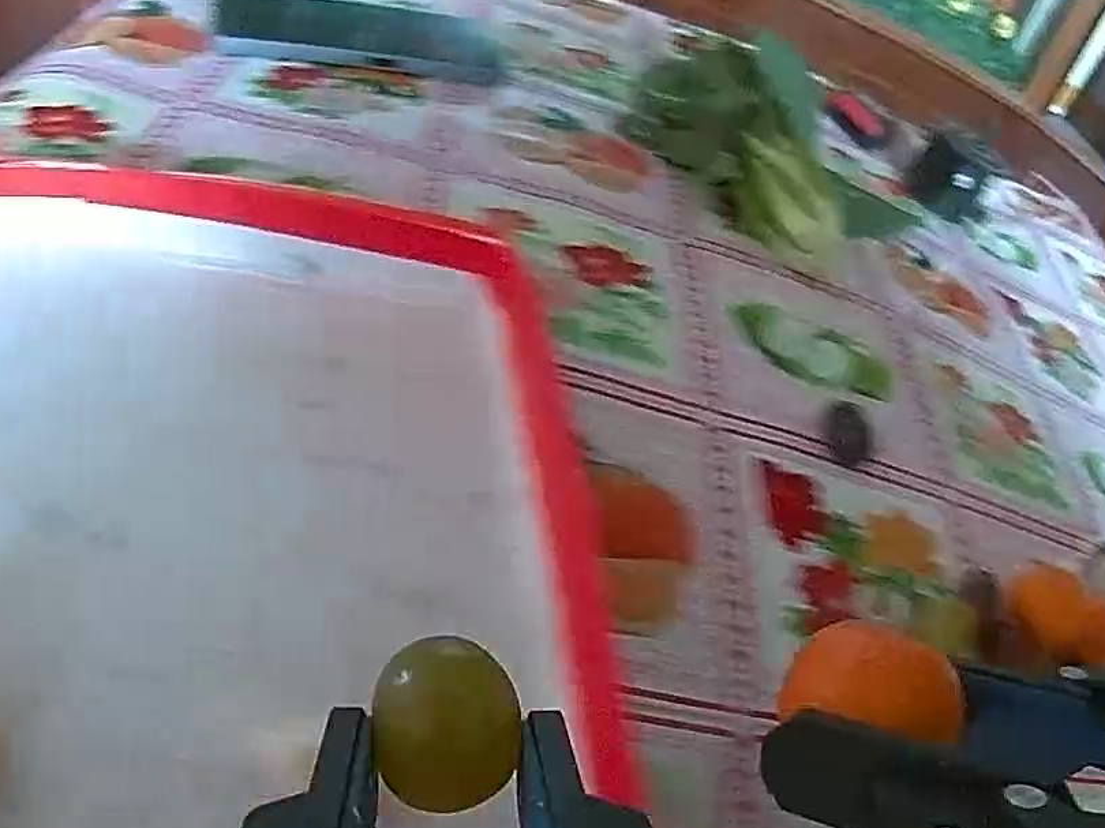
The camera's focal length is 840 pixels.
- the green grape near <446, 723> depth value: 4 inches
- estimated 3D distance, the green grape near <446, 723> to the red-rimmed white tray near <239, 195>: 8 inches
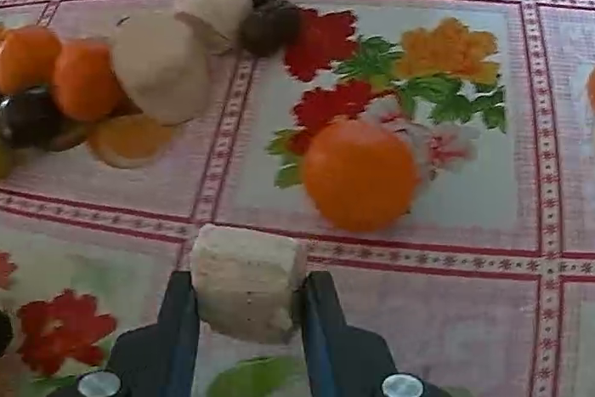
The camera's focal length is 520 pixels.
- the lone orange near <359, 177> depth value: 6 inches
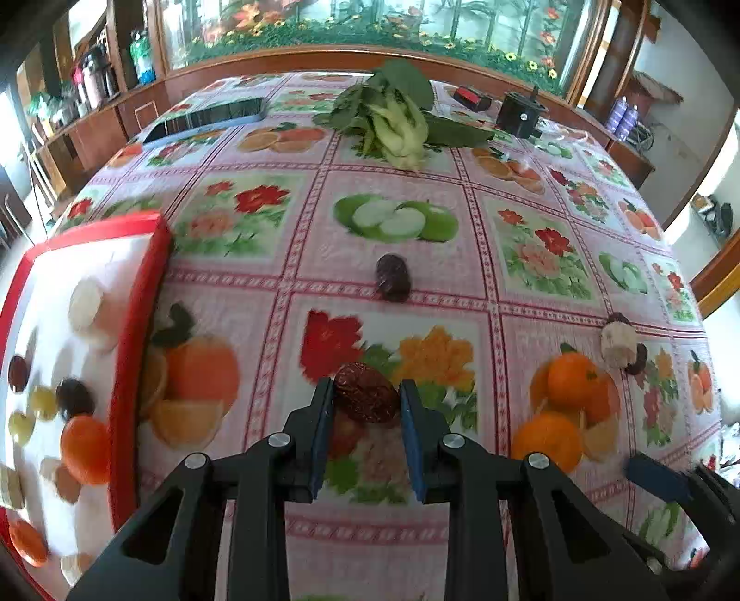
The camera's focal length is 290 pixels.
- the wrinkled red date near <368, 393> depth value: 4 inches
